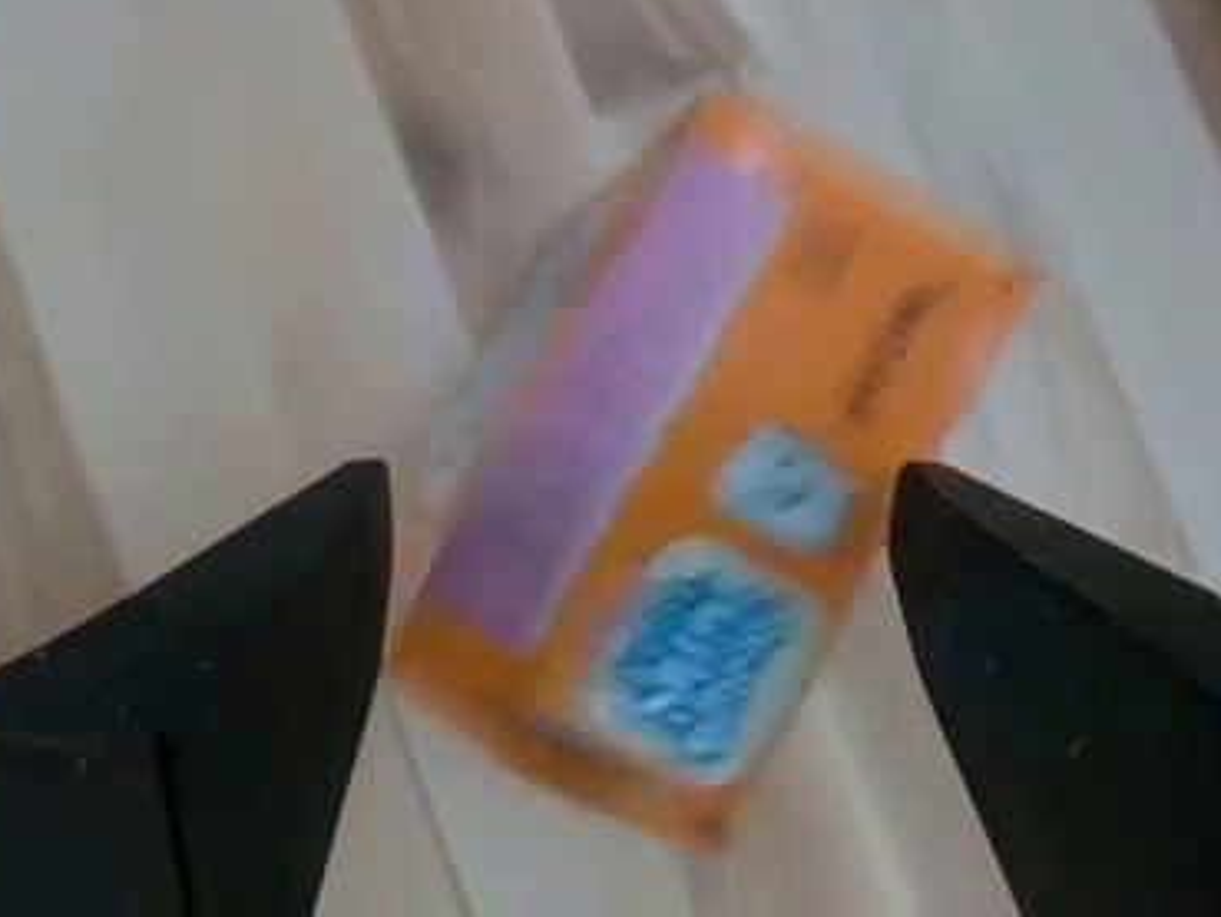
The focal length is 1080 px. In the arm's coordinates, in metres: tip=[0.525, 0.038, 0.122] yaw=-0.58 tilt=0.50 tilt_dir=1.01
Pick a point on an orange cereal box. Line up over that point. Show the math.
Orange cereal box: at (769, 339)
Spot straight below the gripper: (643, 510)
Error right in the image ≈ 0.014 m
Error up in the image ≈ 0.017 m
Image right, in the arm's axes = (cos(yaw), sin(yaw)) = (cos(-0.58), sin(-0.58)) = (0.836, -0.548)
Image up, in the arm's axes = (-sin(yaw), cos(yaw)) = (0.548, 0.836)
Move = error right × image right + error up × image up = 0.014 × (0.836, -0.548) + 0.017 × (0.548, 0.836) = (0.021, 0.007) m
Target = tip + move = (0.525, 0.038) + (0.021, 0.007) = (0.546, 0.045) m
Length of the move = √(0.021² + 0.007²) = 0.022 m
Already lined up (within 0.02 m)? 0.022 ≥ 0.02, so no
